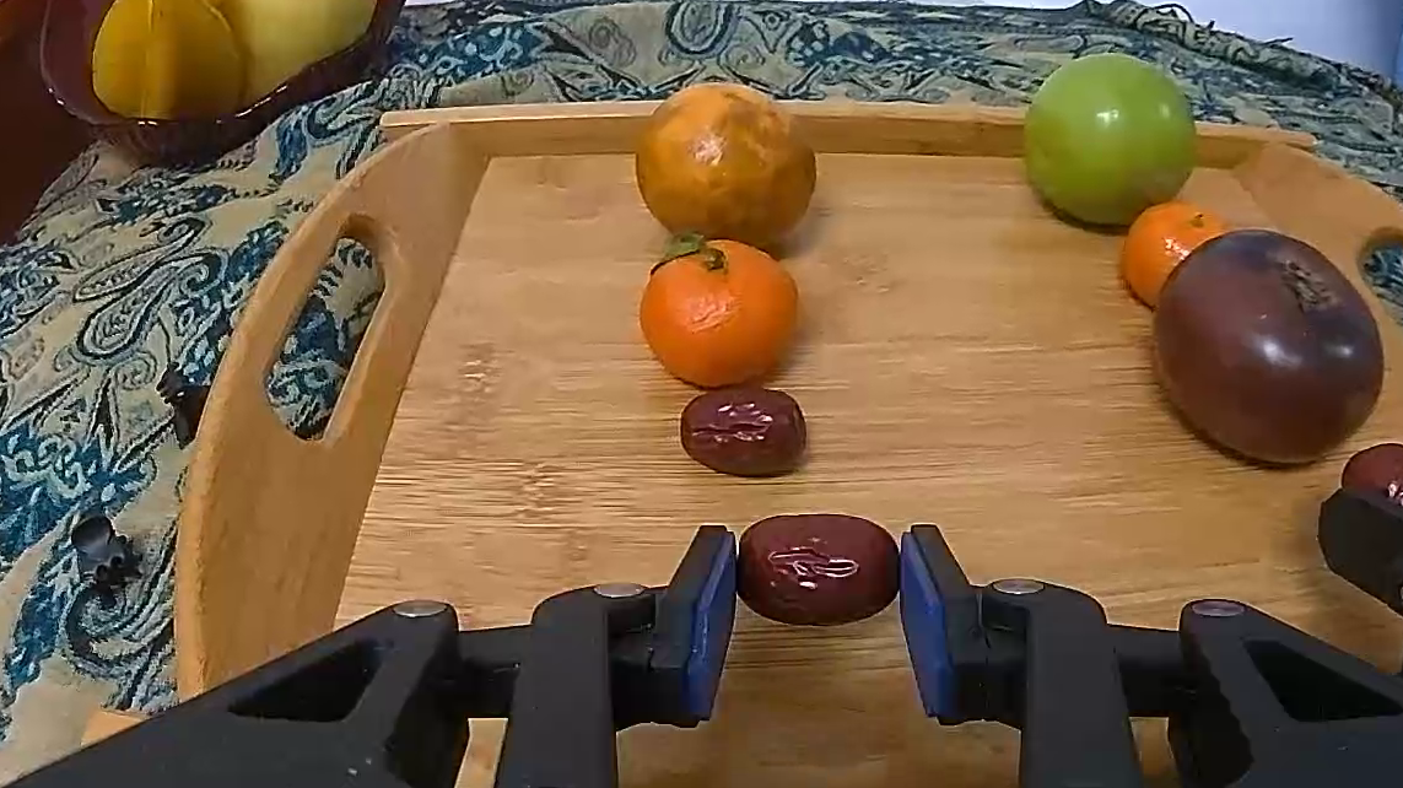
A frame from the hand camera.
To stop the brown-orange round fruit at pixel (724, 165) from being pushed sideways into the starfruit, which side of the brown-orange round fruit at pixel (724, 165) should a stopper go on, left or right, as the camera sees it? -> Left.
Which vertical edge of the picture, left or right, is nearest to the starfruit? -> Left.
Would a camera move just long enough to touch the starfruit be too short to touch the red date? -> No.
